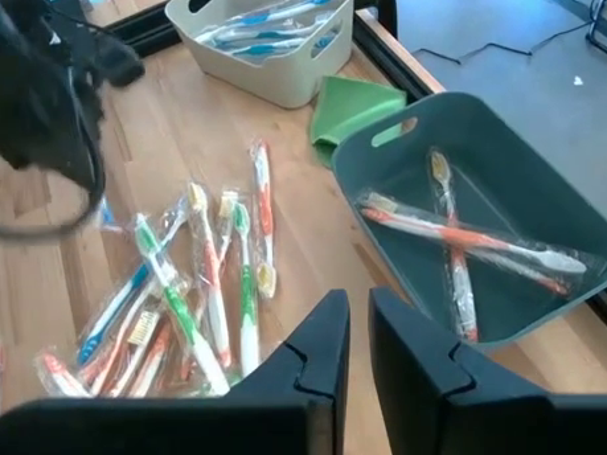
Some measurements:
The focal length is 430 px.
viewer distance to the scattered toothbrushes located at (x=181, y=307): 373 millimetres
distance from camera to the grey bin located at (x=553, y=205): 322 millimetres
the spot at (x=458, y=58) rearward offset from the green cloth located at (x=348, y=113): 1190 millimetres
the spot at (x=363, y=283) z-depth: 377 millimetres
the spot at (x=423, y=406) camera depth: 64 millimetres
depth reading for the spot at (x=237, y=185): 455 millimetres
